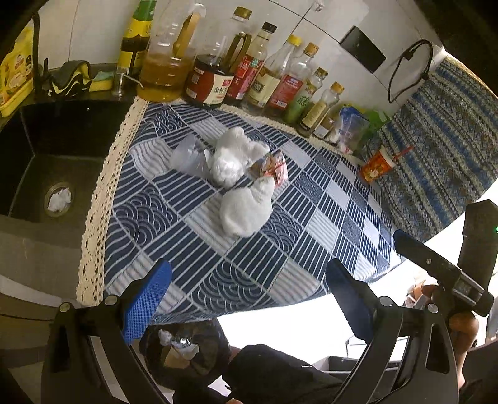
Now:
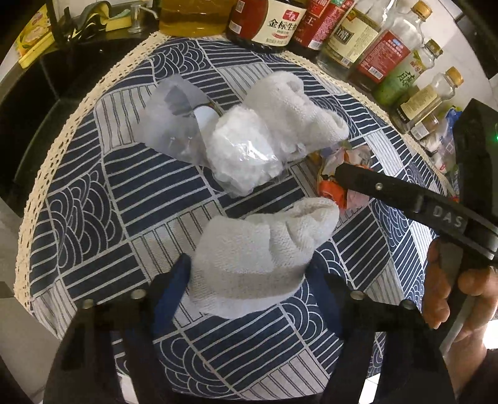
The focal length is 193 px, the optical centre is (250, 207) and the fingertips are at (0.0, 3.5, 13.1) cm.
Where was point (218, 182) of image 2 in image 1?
[218, 183]
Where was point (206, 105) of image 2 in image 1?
[206, 148]
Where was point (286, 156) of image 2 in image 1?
[244, 166]
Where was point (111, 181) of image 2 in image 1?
[162, 192]
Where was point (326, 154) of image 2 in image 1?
[260, 162]
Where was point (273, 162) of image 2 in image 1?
[241, 169]
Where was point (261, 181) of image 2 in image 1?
[237, 179]
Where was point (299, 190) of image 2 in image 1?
[253, 182]
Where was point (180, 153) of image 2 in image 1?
[200, 172]
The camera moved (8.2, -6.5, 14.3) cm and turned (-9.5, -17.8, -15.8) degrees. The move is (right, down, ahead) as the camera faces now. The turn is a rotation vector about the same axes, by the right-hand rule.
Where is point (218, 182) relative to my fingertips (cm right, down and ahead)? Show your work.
In image 1: (218, 183)
Lens distortion: small
Without the rotation = (218, 183) rotated by (9.5, 17.8, 15.8) degrees = (290, 150)
Shift in x = 290 - 218 = 72 px
Pixels from centre = 290 - 250 = 40 px
Depth = (focal length × move right - pixels from centre × move ahead) / shift = (193 × 8.2 - 40 × 14.3) / 72 = (1582.6 - 572) / 72 = 1010.6 / 72 = 14.0 cm
Right of the camera = (x - centre x) × depth / focal length = (218 - 250) × 14.0 / 193 = -2.3 cm
Down from the camera = (y - centre y) × depth / focal length = (182 - 207) × 14.0 / 193 = -1.8 cm
From the fingertips = (right, down, depth) - fingertips = (-2.3, -1.8, 14.0) - (0.0, 3.5, 13.1) = (-2.3, -5.3, 0.9) cm
Is that point where the fingertips would close? no
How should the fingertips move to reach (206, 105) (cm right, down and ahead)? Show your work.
In image 1: (206, 148)
Lens distortion: large, but it mostly cancels out here
Without the rotation = (206, 148) rotated by (9.5, 17.8, 15.8) degrees = (289, 110)
Shift in x = 289 - 206 = 83 px
Pixels from centre = 289 - 250 = 39 px
Depth = (focal length × move right - pixels from centre × move ahead) / shift = (193 × 8.2 - 39 × 14.3) / 83 = (1582.6 - 557.7) / 83 = 1024.9 / 83 = 12.3 cm
Right of the camera ≈ -3.1 cm
Down from the camera ≈ -7.4 cm
From the fingertips = (right, down, depth) - fingertips = (-3.1, -7.4, 12.3) - (0.0, 3.5, 13.1) = (-3.1, -10.9, -0.8) cm
Is that point where the fingertips would close? no
